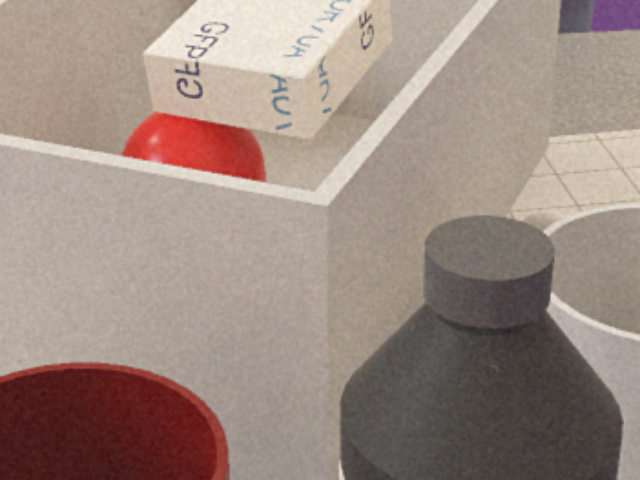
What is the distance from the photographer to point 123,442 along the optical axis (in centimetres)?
42.5

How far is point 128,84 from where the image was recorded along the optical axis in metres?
0.71

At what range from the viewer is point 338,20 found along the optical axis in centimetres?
59.5

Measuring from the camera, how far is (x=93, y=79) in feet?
2.21

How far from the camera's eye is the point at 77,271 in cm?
48.6

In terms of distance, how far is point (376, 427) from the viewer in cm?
34.7

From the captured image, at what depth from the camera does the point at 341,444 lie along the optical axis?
0.36 metres

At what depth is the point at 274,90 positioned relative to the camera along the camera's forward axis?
22.49 inches

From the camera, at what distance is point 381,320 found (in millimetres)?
511
